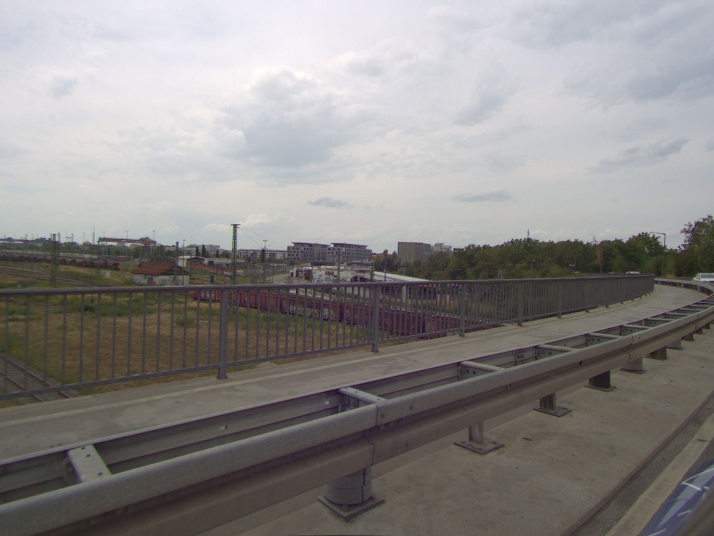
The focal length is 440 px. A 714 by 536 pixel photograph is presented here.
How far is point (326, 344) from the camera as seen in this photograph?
4979 centimetres

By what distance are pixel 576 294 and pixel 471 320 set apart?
5.63 m

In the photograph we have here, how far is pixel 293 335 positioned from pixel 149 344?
15966 millimetres

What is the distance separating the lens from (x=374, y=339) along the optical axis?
53.4 m

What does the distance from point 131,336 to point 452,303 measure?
49.9 m

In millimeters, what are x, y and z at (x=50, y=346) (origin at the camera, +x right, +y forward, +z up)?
(-30304, 42730, -7465)

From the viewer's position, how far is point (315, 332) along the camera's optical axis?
54.7 m

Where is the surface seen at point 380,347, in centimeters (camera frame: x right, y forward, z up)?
(252, 4841, -827)

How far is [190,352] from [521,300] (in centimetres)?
3887

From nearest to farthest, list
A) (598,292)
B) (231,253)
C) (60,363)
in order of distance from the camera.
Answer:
(598,292), (60,363), (231,253)

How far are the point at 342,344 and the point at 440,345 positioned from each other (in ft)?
35.5

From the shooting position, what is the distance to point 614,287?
15238 mm

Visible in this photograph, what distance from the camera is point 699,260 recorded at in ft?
246

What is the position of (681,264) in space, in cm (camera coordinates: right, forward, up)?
(5684, 7989, 66)

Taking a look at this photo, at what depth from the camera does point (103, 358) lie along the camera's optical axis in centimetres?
3877

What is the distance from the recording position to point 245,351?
145 feet

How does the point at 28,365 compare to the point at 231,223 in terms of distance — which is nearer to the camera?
the point at 28,365

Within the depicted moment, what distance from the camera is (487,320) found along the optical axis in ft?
28.4

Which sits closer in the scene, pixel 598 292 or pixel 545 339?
pixel 545 339

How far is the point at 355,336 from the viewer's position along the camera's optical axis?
177 feet

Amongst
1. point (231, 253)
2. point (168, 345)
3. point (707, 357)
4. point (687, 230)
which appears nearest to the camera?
point (707, 357)

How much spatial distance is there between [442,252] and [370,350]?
26824 millimetres

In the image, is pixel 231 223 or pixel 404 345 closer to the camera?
pixel 404 345
